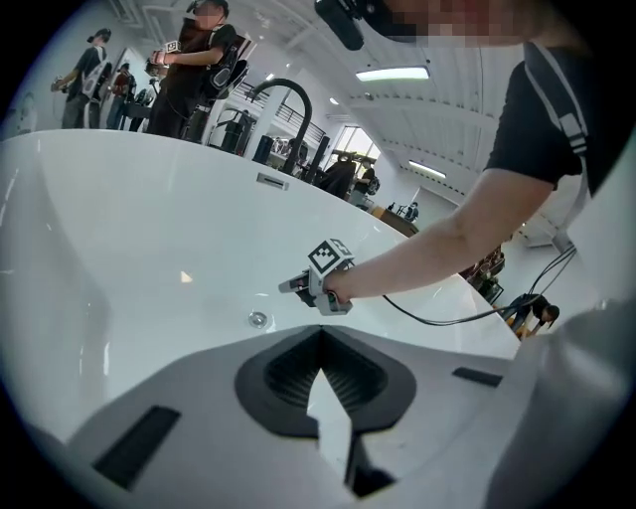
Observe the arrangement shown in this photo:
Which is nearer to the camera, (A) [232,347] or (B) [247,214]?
(A) [232,347]

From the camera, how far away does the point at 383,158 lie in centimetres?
376.8

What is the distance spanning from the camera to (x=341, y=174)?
160.3cm

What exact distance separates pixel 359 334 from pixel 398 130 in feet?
13.33

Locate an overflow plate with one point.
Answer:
(271, 181)

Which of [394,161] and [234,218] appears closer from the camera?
[234,218]

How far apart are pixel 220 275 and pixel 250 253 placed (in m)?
0.13

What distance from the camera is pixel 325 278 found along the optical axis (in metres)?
0.34

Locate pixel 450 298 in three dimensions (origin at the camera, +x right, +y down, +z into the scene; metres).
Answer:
(0.757, 0.248, 0.673)

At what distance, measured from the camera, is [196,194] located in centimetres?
33.1

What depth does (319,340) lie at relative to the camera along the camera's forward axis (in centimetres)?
9.6

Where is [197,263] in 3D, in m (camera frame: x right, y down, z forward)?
(-0.362, 0.026, 0.382)

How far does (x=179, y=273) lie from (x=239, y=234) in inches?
8.80

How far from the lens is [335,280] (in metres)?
0.33

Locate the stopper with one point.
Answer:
(258,319)

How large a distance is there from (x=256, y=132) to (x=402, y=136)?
309.4 centimetres

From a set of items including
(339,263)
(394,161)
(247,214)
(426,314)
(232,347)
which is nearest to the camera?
(232,347)

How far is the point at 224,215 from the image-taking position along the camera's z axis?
15.68 inches

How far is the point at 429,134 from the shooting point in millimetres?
2053

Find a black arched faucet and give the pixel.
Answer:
(307, 104)
